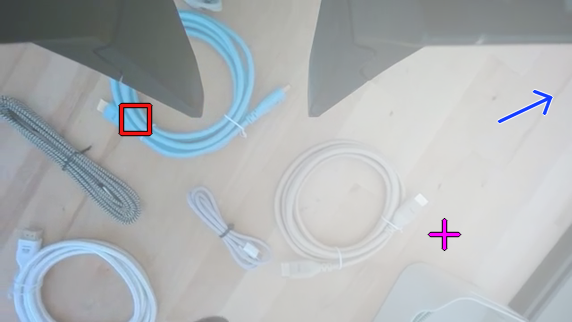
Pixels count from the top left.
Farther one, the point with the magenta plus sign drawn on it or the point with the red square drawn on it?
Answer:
the point with the magenta plus sign drawn on it
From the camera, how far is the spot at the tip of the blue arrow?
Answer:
about 12.7 inches
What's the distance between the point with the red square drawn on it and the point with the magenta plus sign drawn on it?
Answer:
about 14.2 inches
